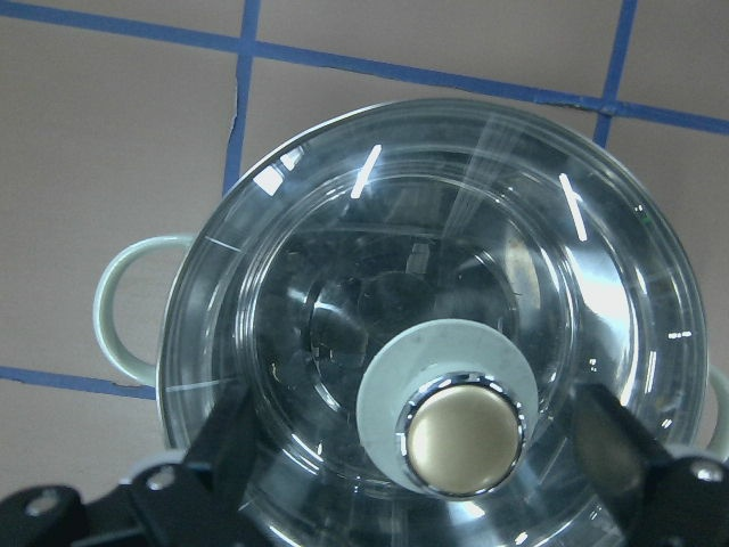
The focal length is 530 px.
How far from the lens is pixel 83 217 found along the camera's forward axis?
35.4 centimetres

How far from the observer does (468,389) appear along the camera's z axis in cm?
17.1

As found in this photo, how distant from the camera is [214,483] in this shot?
0.110 meters

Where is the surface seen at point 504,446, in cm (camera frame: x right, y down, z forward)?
(4.2, 5.7, 17.2)

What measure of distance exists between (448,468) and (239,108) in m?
0.271

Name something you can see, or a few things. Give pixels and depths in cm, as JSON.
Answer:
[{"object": "brass-topped knob", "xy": [461, 427], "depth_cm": 17.2}]

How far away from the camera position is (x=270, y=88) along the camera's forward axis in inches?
13.72

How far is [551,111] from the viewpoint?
0.355 metres

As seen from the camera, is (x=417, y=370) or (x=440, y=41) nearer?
(x=417, y=370)

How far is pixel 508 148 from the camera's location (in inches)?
9.05

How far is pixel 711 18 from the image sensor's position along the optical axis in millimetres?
353

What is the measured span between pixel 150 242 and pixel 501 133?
0.521 feet

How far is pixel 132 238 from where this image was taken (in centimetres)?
35.7

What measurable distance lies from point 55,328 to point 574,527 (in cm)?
34.0

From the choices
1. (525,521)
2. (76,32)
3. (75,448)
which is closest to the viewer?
(525,521)

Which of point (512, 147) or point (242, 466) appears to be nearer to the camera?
point (242, 466)

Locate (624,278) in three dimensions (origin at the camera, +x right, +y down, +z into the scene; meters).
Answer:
(0.113, 0.003, 0.241)

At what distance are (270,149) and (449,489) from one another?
253mm
